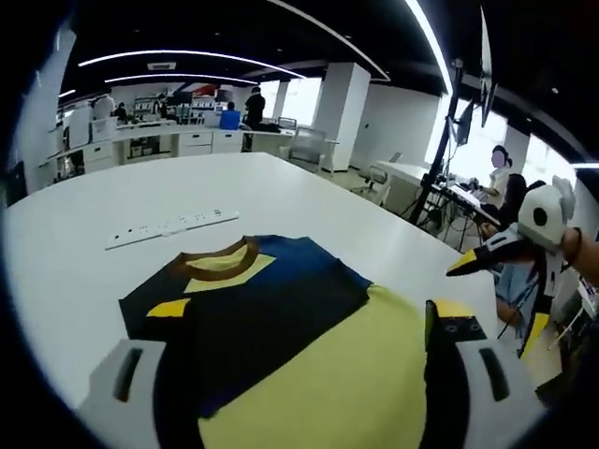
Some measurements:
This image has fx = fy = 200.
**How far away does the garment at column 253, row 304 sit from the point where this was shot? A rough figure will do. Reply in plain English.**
Roughly 221 millimetres.

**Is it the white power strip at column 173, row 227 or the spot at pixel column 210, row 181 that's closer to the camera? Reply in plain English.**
The white power strip at column 173, row 227 is the nearer one.

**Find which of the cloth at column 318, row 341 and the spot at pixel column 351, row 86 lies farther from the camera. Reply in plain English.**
The spot at pixel column 351, row 86 is further away.

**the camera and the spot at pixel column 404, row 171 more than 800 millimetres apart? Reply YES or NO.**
YES

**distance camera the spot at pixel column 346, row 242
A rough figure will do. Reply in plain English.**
402 millimetres or so.

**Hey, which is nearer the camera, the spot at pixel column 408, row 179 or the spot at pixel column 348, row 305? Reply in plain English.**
The spot at pixel column 348, row 305 is closest.

